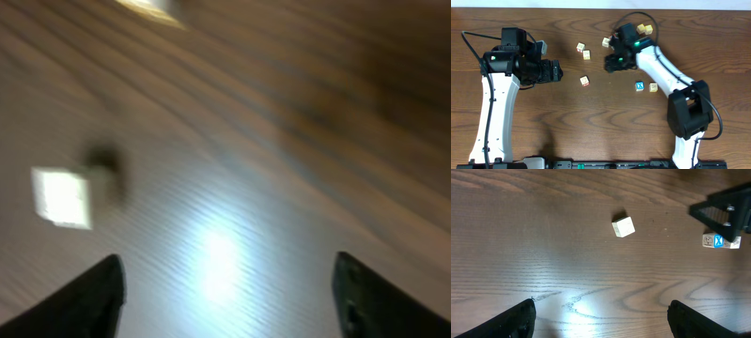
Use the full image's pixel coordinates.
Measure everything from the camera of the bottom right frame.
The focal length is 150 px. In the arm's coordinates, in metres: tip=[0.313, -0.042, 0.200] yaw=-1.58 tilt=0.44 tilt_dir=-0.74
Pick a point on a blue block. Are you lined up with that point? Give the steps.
Blue block: at (718, 242)
Spot straight below the gripper: (569, 257)
Offset right in the image ≈ 0.342 m
Offset up in the image ≈ 0.030 m
Image right, in the arm's axes = (cos(yaw), sin(yaw)) = (cos(-1.58), sin(-1.58)) = (-0.009, -1.000)
Image up, in the arm's axes = (-sin(yaw), cos(yaw)) = (1.000, -0.009)
Move = offset right · image right + offset up · image up = 0.342 · (-0.009, -1.000) + 0.030 · (1.000, -0.009) = (0.027, -0.342) m
New position = tip + move = (0.313, -0.042) + (0.027, -0.342) = (0.340, -0.384) m
Length of the move = √(0.027² + (-0.342)²) = 0.343 m
Lined up (within 0.02 m)? 0.343 ≥ 0.02, so no
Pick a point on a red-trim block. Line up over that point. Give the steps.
Red-trim block: at (623, 226)
Spot straight below the gripper: (569, 257)
Offset right in the image ≈ 0.096 m
Offset up in the image ≈ 0.059 m
Image right, in the arm's axes = (cos(yaw), sin(yaw)) = (cos(-1.58), sin(-1.58)) = (-0.009, -1.000)
Image up, in the arm's axes = (-sin(yaw), cos(yaw)) = (1.000, -0.009)
Move = offset right · image right + offset up · image up = 0.096 · (-0.009, -1.000) + 0.059 · (1.000, -0.009) = (0.058, -0.097) m
New position = tip + move = (0.313, -0.042) + (0.058, -0.097) = (0.371, -0.139) m
Length of the move = √(0.058² + (-0.097)²) = 0.113 m
Lined up before the move (within 0.02 m)? 0.113 ≥ 0.02, so no
